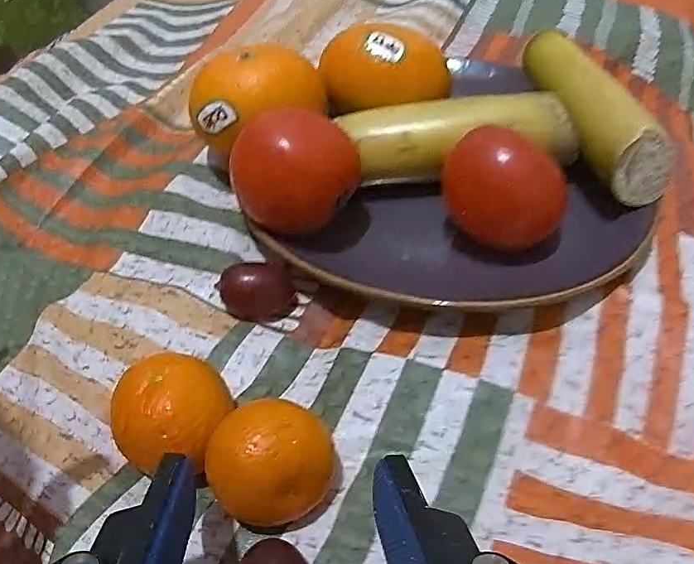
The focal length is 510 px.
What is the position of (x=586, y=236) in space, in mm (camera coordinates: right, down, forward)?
(98, -21, 193)

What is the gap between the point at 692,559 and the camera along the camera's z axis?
0.358 feet

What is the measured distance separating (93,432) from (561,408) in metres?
0.151

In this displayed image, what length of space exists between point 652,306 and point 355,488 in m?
0.125

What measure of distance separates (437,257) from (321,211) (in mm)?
48

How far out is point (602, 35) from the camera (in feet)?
1.023

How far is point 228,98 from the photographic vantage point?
0.667ft

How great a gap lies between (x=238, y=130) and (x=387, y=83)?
72 mm

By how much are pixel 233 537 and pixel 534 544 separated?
83 mm

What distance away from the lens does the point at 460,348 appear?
0.167 m

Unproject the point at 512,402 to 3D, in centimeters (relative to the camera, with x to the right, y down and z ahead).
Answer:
(5.2, 3.6, 15.0)

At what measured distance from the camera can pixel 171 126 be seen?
0.295 m

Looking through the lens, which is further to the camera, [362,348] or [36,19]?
[36,19]

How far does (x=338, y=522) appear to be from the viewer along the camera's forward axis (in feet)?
0.421

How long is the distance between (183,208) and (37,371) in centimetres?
9.9

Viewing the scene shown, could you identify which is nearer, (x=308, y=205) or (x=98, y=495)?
(x=98, y=495)

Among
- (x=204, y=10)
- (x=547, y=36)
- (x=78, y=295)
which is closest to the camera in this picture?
(x=78, y=295)

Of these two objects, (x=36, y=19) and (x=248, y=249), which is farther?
(x=36, y=19)

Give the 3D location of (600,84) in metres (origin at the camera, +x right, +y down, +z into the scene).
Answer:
(0.114, -0.089, 0.196)

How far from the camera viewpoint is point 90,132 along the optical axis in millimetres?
298

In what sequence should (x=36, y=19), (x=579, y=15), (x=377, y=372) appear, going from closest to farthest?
(x=377, y=372) → (x=579, y=15) → (x=36, y=19)

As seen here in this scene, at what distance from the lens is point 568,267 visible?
17.4 centimetres

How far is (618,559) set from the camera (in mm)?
113
